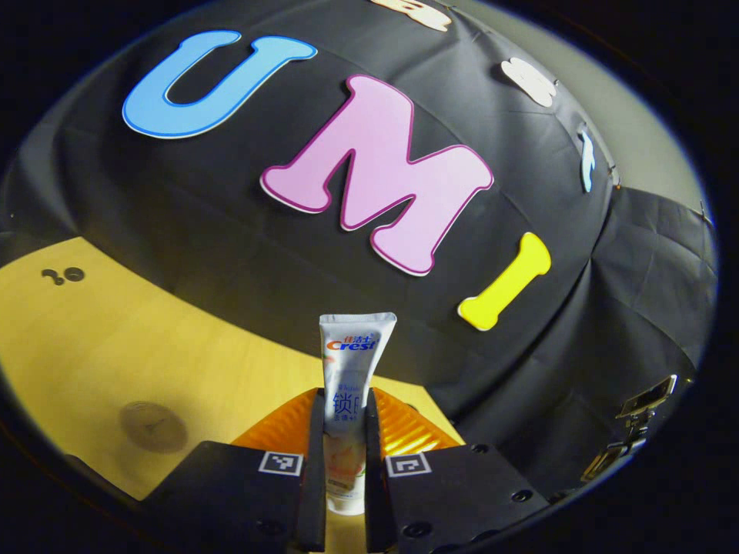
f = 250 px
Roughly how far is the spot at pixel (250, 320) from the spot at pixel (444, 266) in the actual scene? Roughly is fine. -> Approx. 43 cm.
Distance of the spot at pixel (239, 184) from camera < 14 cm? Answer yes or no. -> No.
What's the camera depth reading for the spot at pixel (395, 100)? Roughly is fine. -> Approx. 32 cm.
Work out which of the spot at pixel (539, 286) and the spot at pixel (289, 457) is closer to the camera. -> The spot at pixel (289, 457).
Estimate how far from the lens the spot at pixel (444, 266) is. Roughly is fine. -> Approx. 50 cm.
